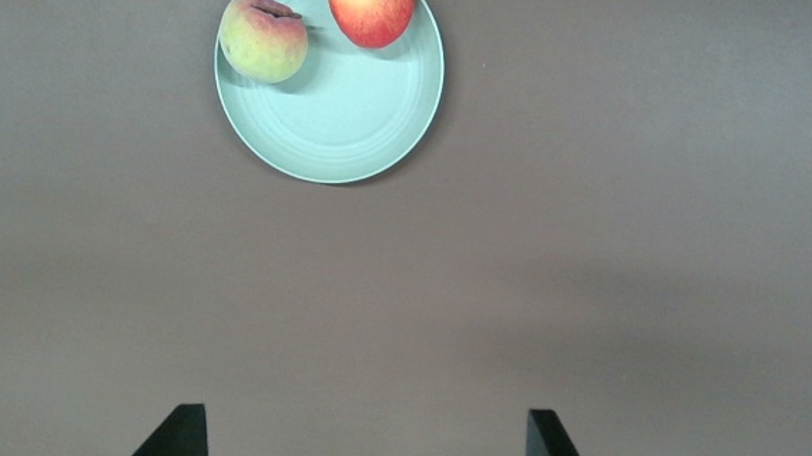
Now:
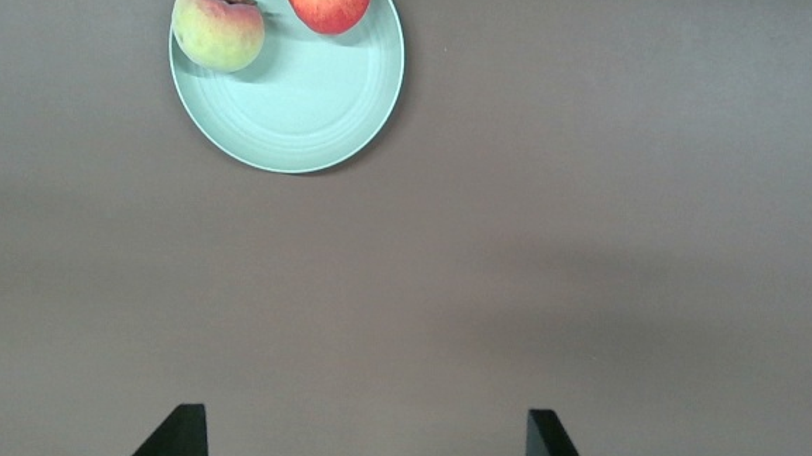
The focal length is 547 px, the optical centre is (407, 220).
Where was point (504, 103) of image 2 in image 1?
[540, 119]
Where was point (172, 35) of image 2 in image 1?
[218, 47]
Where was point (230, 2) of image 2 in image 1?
[276, 15]
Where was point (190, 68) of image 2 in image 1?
[234, 78]
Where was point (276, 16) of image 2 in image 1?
[319, 29]
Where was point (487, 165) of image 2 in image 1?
[522, 180]
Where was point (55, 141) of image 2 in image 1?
[100, 146]
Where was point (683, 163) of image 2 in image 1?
[719, 184]
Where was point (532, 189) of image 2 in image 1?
[566, 205]
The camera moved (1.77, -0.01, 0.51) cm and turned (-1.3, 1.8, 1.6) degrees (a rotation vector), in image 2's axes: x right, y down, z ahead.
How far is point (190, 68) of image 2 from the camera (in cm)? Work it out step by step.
Same point in image 1: (234, 78)
Lens distortion: small
Corrected for the turn = (234, 78) rotated by (1.3, -1.8, -1.6) degrees = (210, 68)
Shift in x = 210 - 190 = 20 px
Pixels from centre = 210 - 407 = -197 px
Depth = (focal length · move right - pixels from centre · move ahead) / shift = (547 · 1.77 - (-197) · 0.51) / 20 = (968.19 - (-100.47)) / 20 = 1068.66 / 20 = 53.4 cm
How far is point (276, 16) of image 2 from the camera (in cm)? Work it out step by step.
Same point in image 1: (319, 29)
Lens distortion: small
Corrected for the turn = (319, 29) rotated by (1.3, -1.8, -1.6) degrees = (295, 17)
Shift in x = 295 - 276 = 19 px
Pixels from centre = 295 - 407 = -112 px
Depth = (focal length · move right - pixels from centre · move ahead) / shift = (547 · 1.77 - (-112) · 0.51) / 19 = (968.19 - (-57.12)) / 19 = 1025.31 / 19 = 54.0 cm
